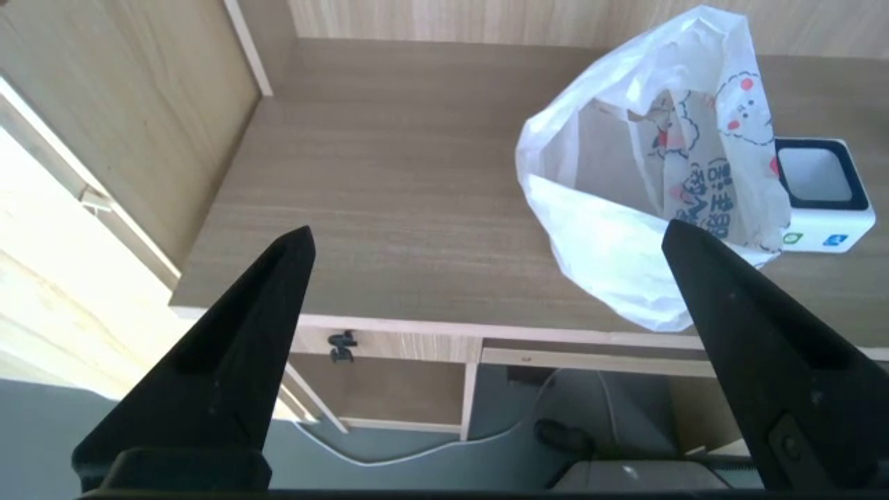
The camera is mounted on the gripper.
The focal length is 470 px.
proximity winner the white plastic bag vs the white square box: the white square box
